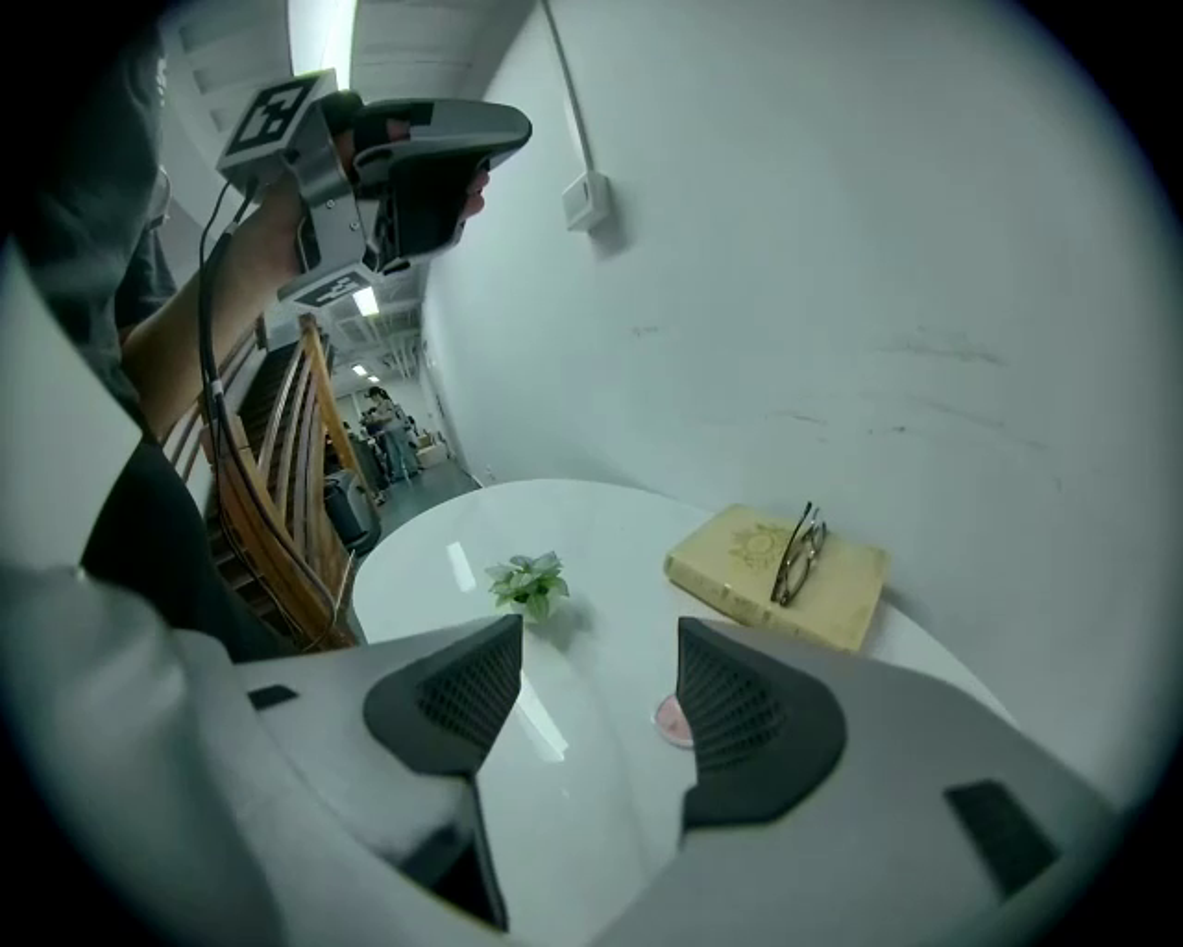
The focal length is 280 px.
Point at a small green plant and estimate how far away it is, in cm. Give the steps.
Location: (531, 583)
Edge pixels: (495, 595), (564, 582)
Size in the image = sqrt((564 - 495)^2 + (595 - 582)^2) = 70 px
Actual size: about 7.5 cm
Depth = focal length * actual size / size in the image = 280 * 7.5 / 70 = 30.0 cm
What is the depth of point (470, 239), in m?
0.898
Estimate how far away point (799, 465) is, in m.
0.301
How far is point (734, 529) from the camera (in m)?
0.322
